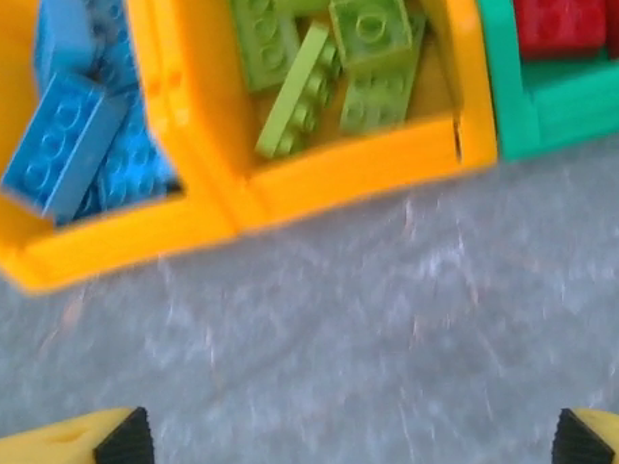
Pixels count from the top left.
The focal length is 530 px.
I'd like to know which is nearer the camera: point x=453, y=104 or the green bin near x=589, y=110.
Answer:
green bin near x=589, y=110
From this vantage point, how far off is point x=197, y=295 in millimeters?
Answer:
286
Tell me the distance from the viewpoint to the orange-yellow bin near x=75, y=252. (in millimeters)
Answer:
262
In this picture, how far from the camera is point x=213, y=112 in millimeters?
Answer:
223
